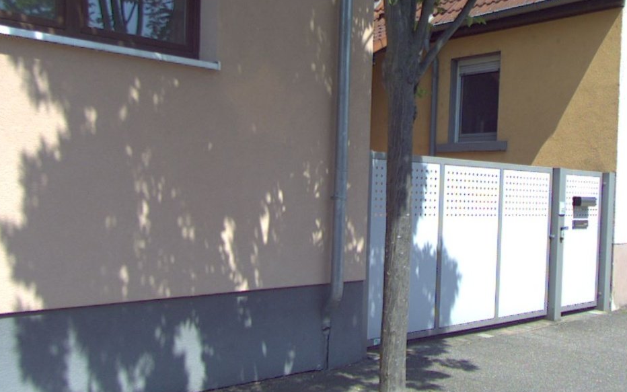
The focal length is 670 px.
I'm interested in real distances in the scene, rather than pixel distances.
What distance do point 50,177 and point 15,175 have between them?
0.20 meters

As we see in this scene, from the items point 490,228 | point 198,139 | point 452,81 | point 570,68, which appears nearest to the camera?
point 198,139

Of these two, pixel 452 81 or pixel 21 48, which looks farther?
pixel 452 81

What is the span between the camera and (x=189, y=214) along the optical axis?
4506 millimetres

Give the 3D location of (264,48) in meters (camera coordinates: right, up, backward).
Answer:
(-0.35, 1.03, -4.85)

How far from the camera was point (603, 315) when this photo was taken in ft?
26.7

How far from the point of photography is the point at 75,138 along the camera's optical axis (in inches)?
157

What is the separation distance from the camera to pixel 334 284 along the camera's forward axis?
5.26 metres

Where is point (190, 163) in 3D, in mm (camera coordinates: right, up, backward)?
(-823, 209, -4486)

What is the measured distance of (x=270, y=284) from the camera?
4.94 metres

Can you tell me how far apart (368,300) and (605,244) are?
4.40 meters

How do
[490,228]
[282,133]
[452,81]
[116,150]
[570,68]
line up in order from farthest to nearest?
[452,81] > [570,68] > [490,228] > [282,133] > [116,150]

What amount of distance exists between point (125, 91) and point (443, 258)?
143 inches

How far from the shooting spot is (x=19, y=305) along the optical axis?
376 centimetres

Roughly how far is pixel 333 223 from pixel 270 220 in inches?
23.8

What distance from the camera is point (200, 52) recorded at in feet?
15.6

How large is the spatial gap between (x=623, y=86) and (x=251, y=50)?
603cm

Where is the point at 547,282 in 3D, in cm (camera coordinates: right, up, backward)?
(274, -98, -780)

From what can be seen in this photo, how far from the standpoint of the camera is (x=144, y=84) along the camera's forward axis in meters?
4.25

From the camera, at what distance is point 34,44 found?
12.6ft

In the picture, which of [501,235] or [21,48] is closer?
[21,48]

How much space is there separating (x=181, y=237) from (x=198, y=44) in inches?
52.8

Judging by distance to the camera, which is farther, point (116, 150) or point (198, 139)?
point (198, 139)
